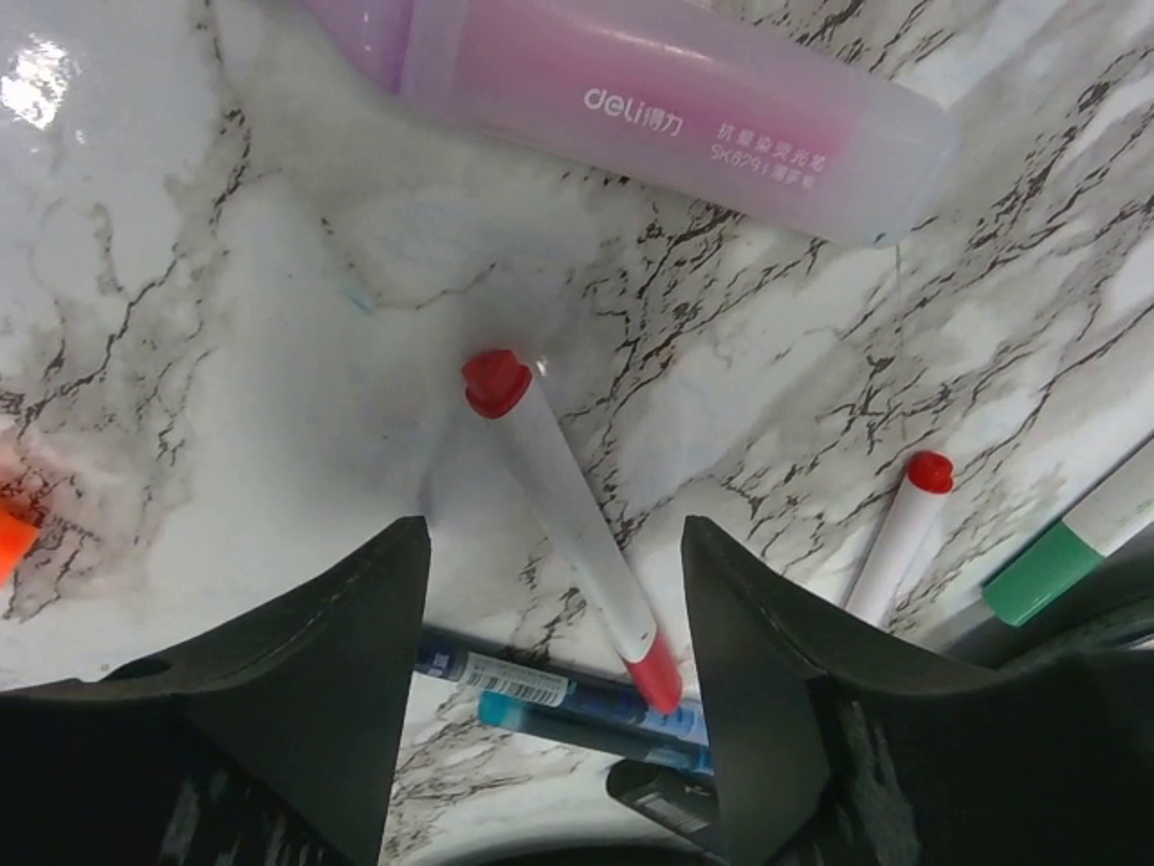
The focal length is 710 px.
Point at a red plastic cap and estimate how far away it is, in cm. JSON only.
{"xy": [498, 379], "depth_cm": 12.5}
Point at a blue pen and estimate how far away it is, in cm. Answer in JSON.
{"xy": [606, 702], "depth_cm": 19.8}
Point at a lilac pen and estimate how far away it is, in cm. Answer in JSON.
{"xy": [682, 98], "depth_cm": 9.3}
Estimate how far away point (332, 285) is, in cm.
11.9
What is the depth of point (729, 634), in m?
0.099
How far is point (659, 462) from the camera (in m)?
0.152
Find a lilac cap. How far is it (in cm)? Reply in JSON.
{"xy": [366, 27], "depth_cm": 8.5}
